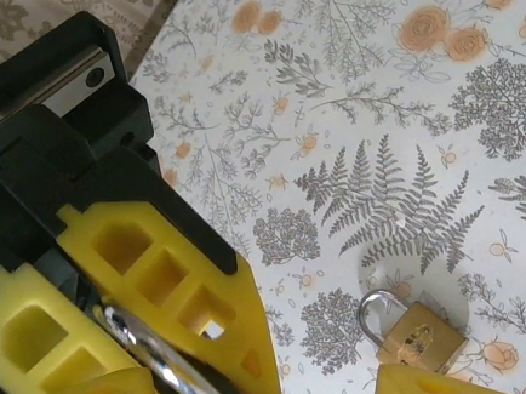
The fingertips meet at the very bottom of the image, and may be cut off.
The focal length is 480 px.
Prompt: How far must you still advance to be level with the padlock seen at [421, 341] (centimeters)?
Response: The padlock seen at [421, 341]: 16.5 cm.

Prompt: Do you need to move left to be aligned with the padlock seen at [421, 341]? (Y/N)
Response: N

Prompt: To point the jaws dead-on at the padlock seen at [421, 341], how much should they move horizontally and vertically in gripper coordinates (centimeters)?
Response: You'd move 10.3 cm to the right and 13.2 cm down.

